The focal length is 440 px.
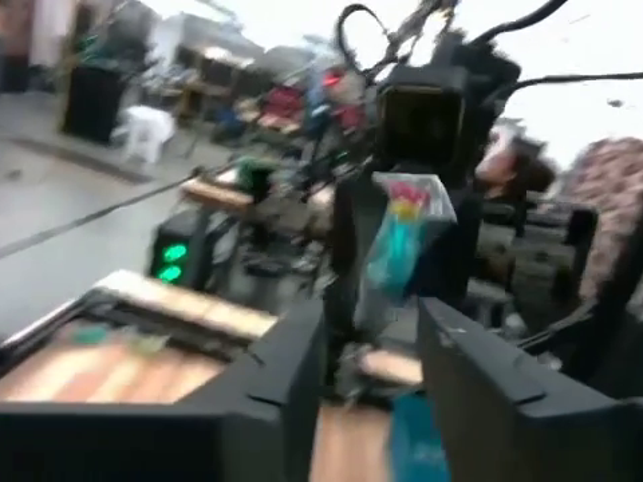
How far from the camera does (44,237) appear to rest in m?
2.820

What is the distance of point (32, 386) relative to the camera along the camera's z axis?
1.652 ft

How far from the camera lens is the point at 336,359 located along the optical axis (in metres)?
0.661

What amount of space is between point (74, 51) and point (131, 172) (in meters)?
1.601

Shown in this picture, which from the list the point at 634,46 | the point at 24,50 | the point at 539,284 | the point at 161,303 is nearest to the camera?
the point at 539,284

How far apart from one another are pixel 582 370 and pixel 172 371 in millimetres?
590

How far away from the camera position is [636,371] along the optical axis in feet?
7.620

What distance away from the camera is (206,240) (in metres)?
1.941

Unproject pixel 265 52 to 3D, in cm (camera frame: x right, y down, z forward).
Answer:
(-64.0, -217.8, 504.9)

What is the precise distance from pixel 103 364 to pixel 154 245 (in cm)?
170.4

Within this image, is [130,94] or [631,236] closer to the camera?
[631,236]

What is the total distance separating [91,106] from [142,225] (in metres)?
2.386

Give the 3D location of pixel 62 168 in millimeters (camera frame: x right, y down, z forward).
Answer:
(-2476, -697, 4209)

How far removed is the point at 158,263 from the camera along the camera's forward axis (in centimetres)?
218.3

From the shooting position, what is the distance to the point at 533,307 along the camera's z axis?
23.2 cm

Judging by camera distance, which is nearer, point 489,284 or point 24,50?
point 489,284

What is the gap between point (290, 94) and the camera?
11.389 feet

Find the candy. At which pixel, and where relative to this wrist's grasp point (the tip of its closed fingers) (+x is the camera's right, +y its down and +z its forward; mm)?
[394, 255], offset (18, -14, 78)
